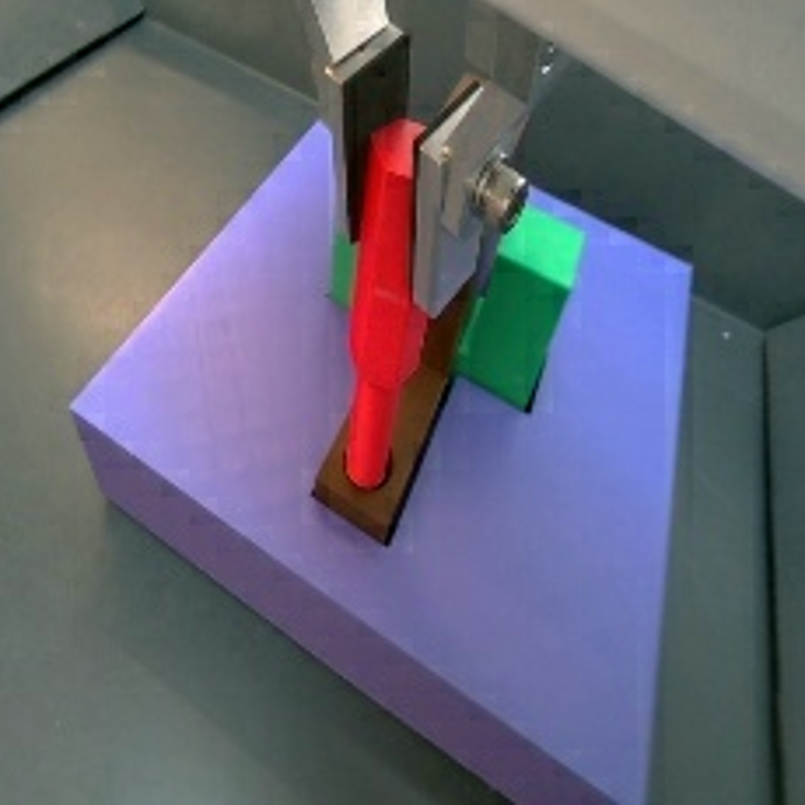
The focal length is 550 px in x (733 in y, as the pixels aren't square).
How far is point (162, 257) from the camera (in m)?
0.34
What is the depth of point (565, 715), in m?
0.18
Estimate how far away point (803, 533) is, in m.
0.28
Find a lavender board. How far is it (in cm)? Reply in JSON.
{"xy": [512, 621], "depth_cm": 19.4}
